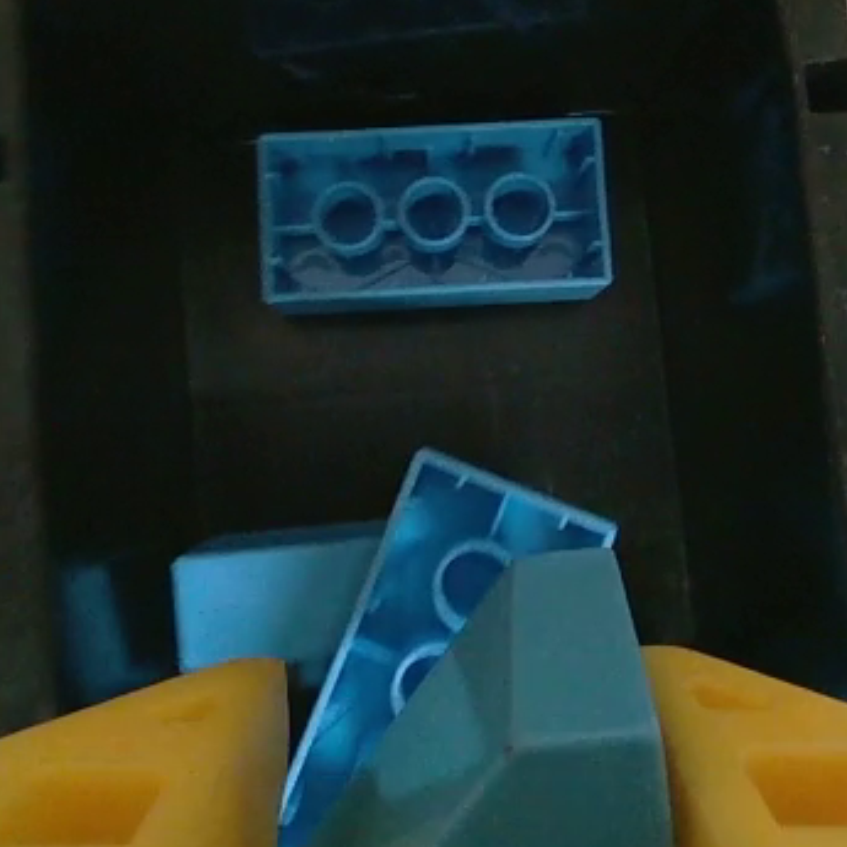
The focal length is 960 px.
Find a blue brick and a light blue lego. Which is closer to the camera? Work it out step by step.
Blue brick: at (460, 526), depth ~ 14.6 cm
Light blue lego: at (470, 214), depth ~ 18.0 cm
Comparison: 14.6 < 18.0
Closer: blue brick
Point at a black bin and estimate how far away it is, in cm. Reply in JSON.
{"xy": [705, 406], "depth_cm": 17.3}
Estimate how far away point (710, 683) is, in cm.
8.2
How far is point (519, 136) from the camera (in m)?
0.182
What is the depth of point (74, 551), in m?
0.131
